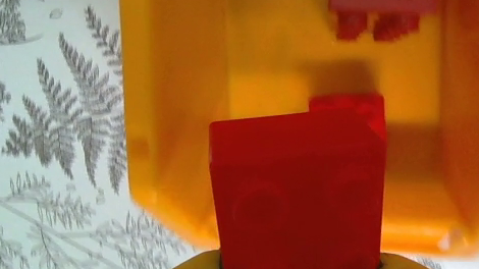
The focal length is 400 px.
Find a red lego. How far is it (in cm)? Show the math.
Pixel: (300, 177)
Edges: (220, 242), (379, 242)
Size in pixels = 379 − 220 = 159 px
Real size ≈ 2.9 cm
Distance = focal length × real size / size in pixels = 400 × 2.9 / 159 = 7.3 cm
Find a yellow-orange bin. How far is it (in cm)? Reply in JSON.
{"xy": [229, 35], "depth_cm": 18.4}
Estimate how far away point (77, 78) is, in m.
0.198
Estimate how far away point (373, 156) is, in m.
0.068
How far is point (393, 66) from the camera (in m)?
0.180
